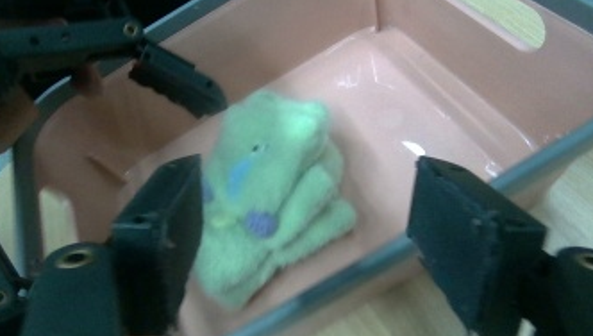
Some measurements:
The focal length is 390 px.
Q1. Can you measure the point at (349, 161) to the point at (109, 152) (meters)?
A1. about 0.170 m

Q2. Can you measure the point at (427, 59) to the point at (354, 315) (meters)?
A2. about 0.176 m

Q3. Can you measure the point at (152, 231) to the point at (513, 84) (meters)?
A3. about 0.215 m

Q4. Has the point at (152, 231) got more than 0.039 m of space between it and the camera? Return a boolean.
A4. true

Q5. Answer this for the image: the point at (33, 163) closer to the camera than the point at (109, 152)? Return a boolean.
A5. true

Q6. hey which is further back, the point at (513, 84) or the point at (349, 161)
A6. the point at (349, 161)

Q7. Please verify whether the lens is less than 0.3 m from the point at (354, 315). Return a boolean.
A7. true

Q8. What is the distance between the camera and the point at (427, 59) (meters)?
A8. about 0.273 m

